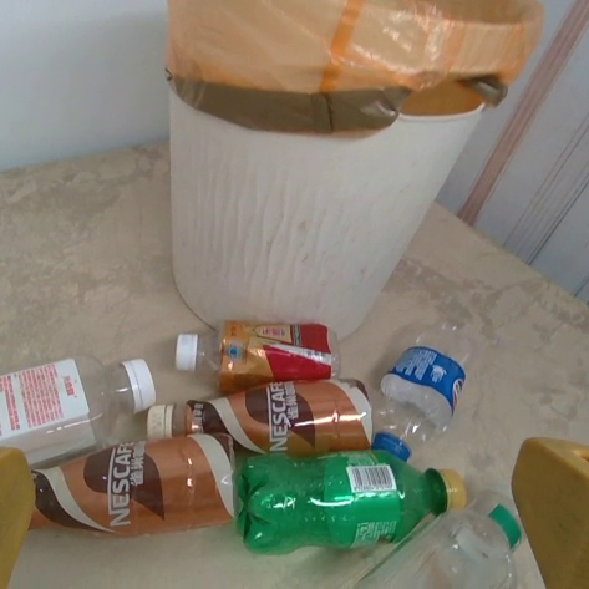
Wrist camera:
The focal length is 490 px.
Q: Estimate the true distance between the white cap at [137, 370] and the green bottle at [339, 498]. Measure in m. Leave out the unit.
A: 0.170
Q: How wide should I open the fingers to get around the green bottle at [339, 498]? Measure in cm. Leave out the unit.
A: 5.8
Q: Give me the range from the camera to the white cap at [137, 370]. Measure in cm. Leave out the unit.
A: 36.6
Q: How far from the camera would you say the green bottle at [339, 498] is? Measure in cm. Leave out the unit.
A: 30.5
